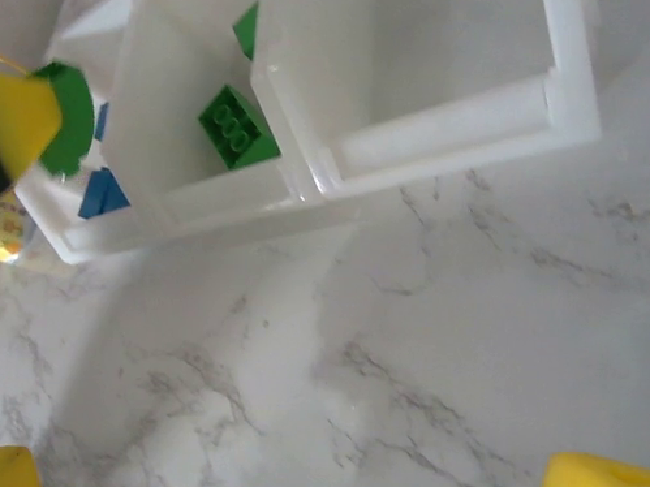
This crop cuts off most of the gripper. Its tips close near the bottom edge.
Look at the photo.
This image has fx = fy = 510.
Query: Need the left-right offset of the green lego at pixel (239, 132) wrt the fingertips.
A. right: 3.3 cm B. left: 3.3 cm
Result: B
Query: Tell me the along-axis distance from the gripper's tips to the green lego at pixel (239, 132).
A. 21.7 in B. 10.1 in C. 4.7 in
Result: B
